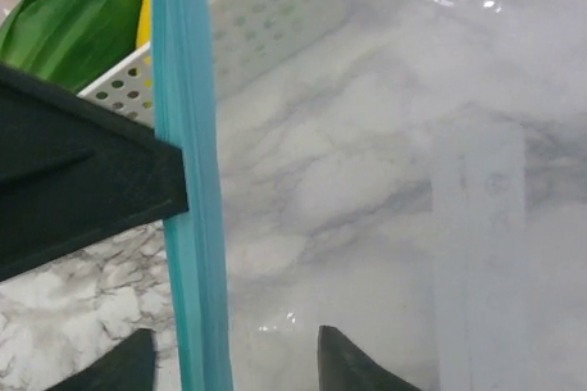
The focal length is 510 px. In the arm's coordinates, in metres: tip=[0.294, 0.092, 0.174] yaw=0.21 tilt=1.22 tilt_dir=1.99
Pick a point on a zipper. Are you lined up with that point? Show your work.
Zipper: pixel (191, 257)
Going straight down, the gripper lands at: (387, 375)
Offset right in the image ≈ -0.007 m
Offset up in the image ≈ 0.022 m
Image right, in the arm's axes = (cos(yaw), sin(yaw)) = (cos(0.21), sin(0.21)) = (0.978, 0.208)
Image up, in the arm's axes = (-sin(yaw), cos(yaw)) = (-0.208, 0.978)
Move = offset right · image right + offset up · image up = -0.007 · (0.978, 0.208) + 0.022 · (-0.208, 0.978) = (-0.011, 0.020) m
Goal = tip + move = (0.294, 0.092) + (-0.011, 0.020) = (0.283, 0.112) m
Length of the move = √((-0.011)² + 0.020²) = 0.023 m
Lined up (within 0.02 m)? 0.023 ≥ 0.02, so no
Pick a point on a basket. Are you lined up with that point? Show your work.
Basket: pixel (265, 27)
Going straight down, the gripper lands at: (387, 375)
Offset right in the image ≈ -0.046 m
Offset up in the image ≈ 0.221 m
Image right, in the arm's axes = (cos(yaw), sin(yaw)) = (cos(0.21), sin(0.21)) = (0.978, 0.208)
Image up, in the arm's axes = (-sin(yaw), cos(yaw)) = (-0.208, 0.978)
Move = offset right · image right + offset up · image up = -0.046 · (0.978, 0.208) + 0.221 · (-0.208, 0.978) = (-0.091, 0.207) m
Goal = tip + move = (0.294, 0.092) + (-0.091, 0.207) = (0.203, 0.299) m
Length of the move = √((-0.091)² + 0.207²) = 0.226 m
Lined up (within 0.02 m)? 0.226 ≥ 0.02, so no
